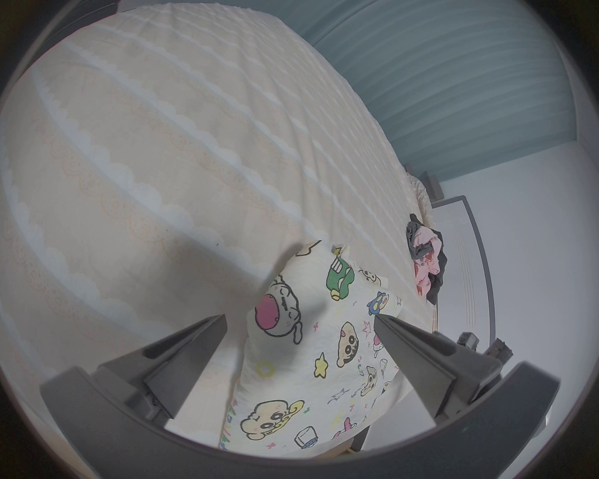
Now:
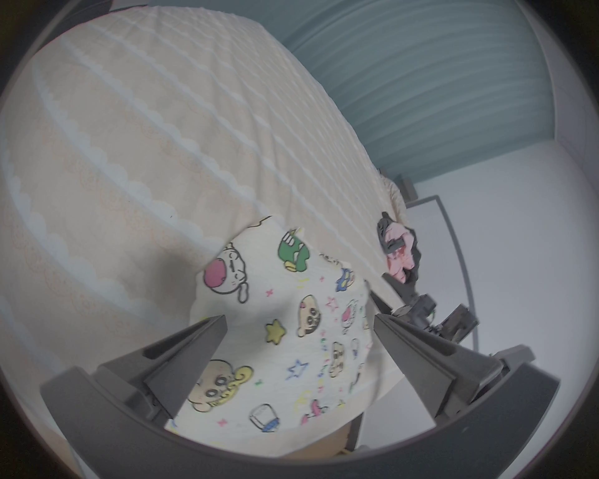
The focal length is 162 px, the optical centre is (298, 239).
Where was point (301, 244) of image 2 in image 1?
[348, 269]
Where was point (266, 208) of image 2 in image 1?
[311, 225]
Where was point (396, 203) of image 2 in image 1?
[422, 203]
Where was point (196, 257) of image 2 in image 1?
[246, 287]
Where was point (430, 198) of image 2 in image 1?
[456, 198]
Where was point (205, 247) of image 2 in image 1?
[255, 274]
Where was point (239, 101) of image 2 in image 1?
[274, 102]
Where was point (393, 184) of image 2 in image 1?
[419, 183]
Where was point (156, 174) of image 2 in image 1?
[194, 193]
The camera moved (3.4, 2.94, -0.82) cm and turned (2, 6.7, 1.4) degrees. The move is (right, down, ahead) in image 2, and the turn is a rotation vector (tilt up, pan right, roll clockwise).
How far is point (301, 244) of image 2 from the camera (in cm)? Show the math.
Match in image 1: (348, 269)
Lens distortion: small
Without the rotation = (348, 269) rotated by (-2, -6.7, -1.4) degrees = (329, 273)
Disparity in y = 273 − 244 = 29 px
Pixels from centre = 273 − 239 = 34 px
Depth = (focal length × move down − pixels from centre × move ahead) ÷ disparity = (162 × 2.94 − 34 × (-0.82)) ÷ 29 = (476.28 − (-27.88)) ÷ 29 = 504.16 ÷ 29 = 17.4 cm
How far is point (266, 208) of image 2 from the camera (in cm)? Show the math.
Match in image 1: (311, 225)
Lens distortion: small
Without the rotation = (311, 225) rotated by (-2, -6.7, -1.4) degrees = (292, 231)
Disparity in x = 292 − 266 = 26 px
Pixels from centre = 292 − 298 = -6 px
Depth = (focal length × move right − pixels from centre × move ahead) ÷ disparity = (162 × 3.4 − (-6) × (-0.82)) ÷ 26 = (550.8 − 4.92) ÷ 26 = 545.88 ÷ 26 = 21.0 cm
